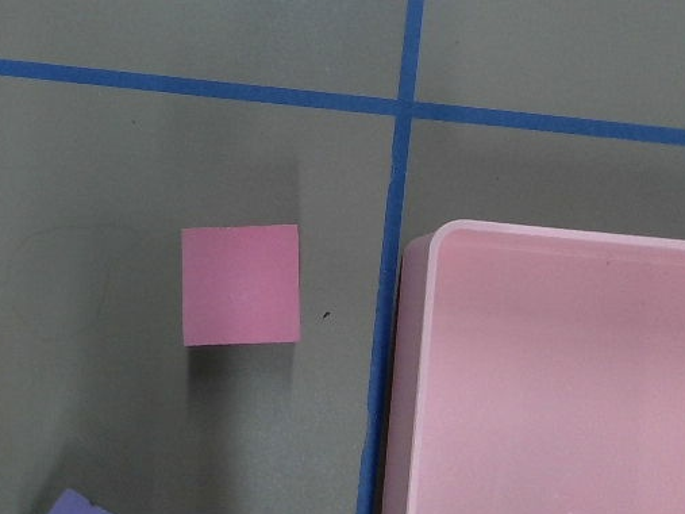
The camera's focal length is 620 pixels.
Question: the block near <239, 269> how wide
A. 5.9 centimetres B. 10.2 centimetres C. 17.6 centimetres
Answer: A. 5.9 centimetres

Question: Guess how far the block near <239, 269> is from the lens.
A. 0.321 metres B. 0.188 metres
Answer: A. 0.321 metres

